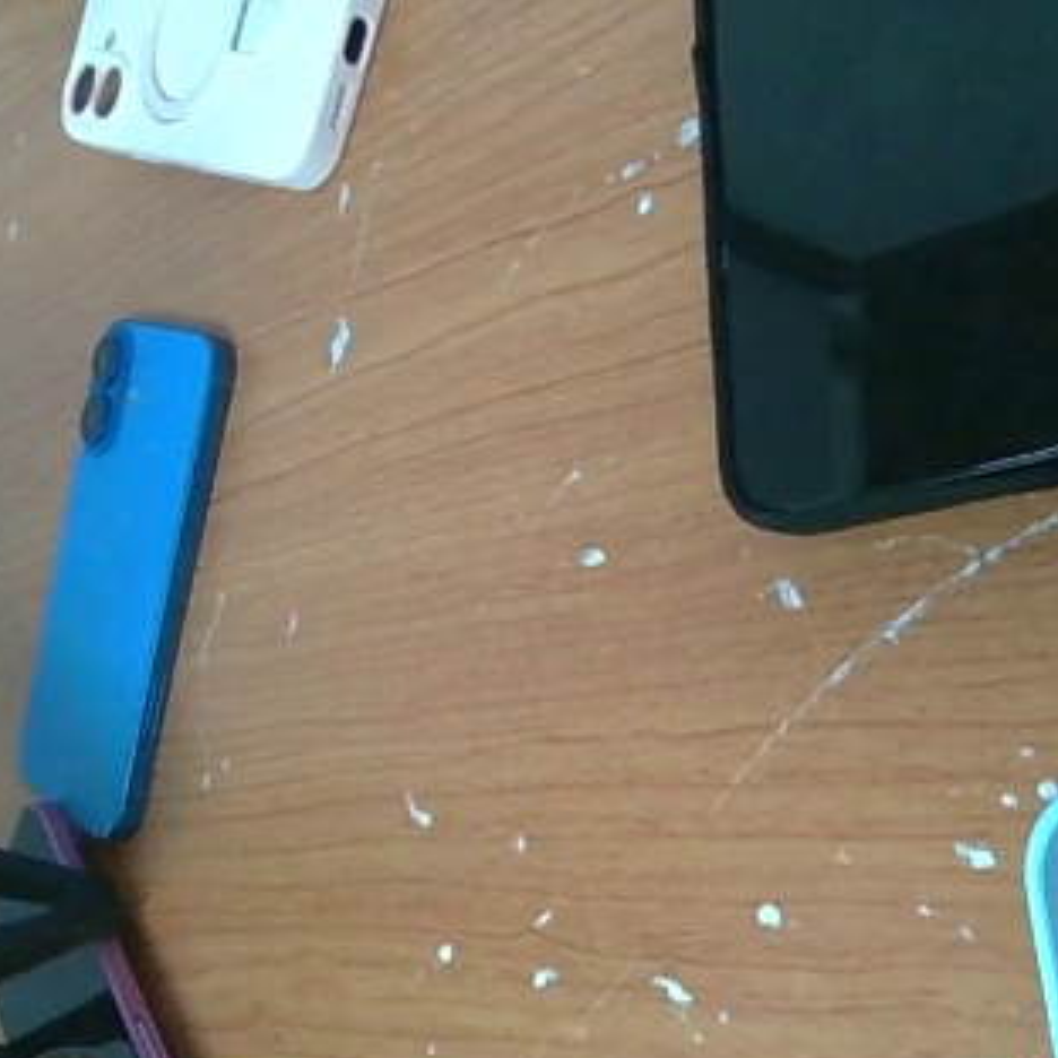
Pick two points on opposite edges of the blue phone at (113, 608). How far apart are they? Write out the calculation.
Actual size: about 14.6 cm
Edge pixels: (71, 820), (171, 325)
Size in pixels = sqrt((171 - 71)^2 + (820 - 325)^2) = 505 px
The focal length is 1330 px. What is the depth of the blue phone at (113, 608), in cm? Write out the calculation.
Depth = focal length * actual size / size in pixels = 1330 * 14.6 / 505 = 38.5 cm
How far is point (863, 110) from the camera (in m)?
0.21
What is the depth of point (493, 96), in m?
0.30
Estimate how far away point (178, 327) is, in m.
0.37
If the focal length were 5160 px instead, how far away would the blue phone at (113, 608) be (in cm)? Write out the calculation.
Depth = focal length * actual size / size in pixels = 5160 * 14.6 / 505 = 149.2 cm
